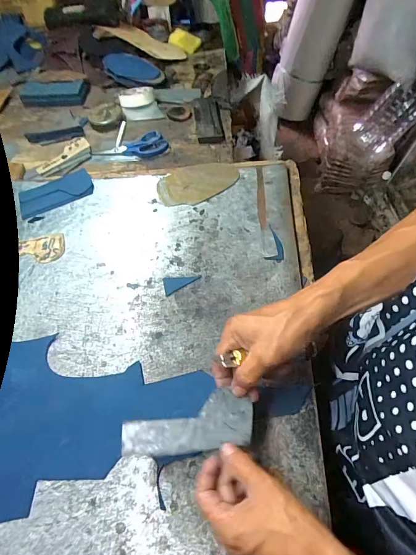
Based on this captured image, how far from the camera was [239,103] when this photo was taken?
1.149 m

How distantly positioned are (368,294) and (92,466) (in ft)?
1.153

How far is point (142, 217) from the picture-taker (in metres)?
0.595

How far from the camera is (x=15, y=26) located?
98.5 cm

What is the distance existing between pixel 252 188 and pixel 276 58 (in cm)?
201.3

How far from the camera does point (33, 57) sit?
3.202ft

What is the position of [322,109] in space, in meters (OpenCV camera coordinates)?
(0.668, -0.978, 2.016)

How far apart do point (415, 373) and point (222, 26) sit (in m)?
1.057

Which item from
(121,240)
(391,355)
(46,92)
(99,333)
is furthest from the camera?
(46,92)

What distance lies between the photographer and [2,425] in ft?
1.371

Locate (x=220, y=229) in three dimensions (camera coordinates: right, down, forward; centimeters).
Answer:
(1.9, -7.7, 55.9)

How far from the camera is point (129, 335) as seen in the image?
474 millimetres

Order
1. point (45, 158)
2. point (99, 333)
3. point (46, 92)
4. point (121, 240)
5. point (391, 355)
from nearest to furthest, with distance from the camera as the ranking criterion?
point (391, 355) < point (99, 333) < point (121, 240) < point (45, 158) < point (46, 92)

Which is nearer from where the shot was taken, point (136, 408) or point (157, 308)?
point (136, 408)

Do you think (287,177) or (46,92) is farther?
(46,92)

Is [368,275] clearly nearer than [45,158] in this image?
Yes

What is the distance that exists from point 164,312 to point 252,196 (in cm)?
24.9

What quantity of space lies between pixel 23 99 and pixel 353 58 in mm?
1490

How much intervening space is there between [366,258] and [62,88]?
84.4 cm

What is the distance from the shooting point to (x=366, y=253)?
1.115 feet

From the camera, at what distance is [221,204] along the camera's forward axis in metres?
0.585

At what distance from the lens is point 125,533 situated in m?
0.354

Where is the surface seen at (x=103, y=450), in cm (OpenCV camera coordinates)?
(-12.0, 19.9, 39.8)
